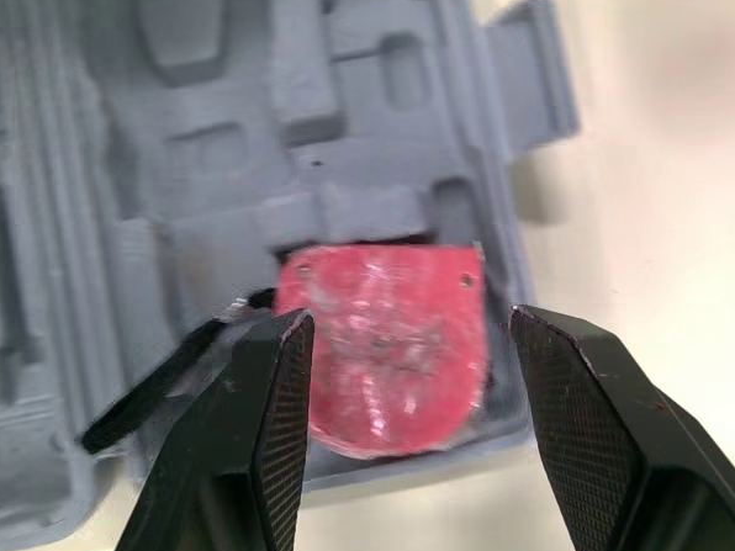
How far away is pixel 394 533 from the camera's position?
0.14 metres

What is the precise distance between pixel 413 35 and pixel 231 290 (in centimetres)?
9.4

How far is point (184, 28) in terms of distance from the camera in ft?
0.49

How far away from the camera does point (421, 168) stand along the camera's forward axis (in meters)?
0.14

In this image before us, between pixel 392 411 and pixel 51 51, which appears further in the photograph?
pixel 51 51

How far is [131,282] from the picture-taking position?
0.457ft

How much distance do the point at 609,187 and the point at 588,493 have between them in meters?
0.11

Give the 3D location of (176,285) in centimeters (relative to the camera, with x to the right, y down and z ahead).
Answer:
(-5.5, 0.3, 14.1)

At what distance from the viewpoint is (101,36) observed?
0.488 ft

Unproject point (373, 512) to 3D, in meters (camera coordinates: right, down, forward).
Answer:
(0.002, 0.070, 0.142)

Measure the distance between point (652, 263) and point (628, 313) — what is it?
0.060ft

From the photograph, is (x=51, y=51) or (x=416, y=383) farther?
(x=51, y=51)

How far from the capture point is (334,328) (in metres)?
0.13

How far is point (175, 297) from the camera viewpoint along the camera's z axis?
0.14 metres

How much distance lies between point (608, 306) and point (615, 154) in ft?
0.16

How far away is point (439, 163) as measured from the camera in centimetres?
14.4

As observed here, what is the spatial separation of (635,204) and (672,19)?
64mm

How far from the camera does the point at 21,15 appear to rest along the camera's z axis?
0.14 meters

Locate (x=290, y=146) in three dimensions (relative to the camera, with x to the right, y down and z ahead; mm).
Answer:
(-23, -39, 145)
